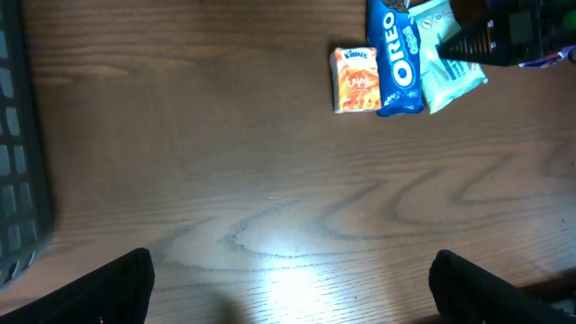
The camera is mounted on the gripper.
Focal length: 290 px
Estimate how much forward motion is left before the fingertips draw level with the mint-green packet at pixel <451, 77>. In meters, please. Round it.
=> 0.29 meters.
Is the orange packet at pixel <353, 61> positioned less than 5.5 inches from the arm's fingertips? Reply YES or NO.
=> NO.
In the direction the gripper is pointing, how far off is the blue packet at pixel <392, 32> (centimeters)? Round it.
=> 30 centimeters.
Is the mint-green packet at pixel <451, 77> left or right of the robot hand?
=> Right.
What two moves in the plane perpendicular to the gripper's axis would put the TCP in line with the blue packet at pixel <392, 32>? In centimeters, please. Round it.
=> 12 centimeters right and 6 centimeters up.
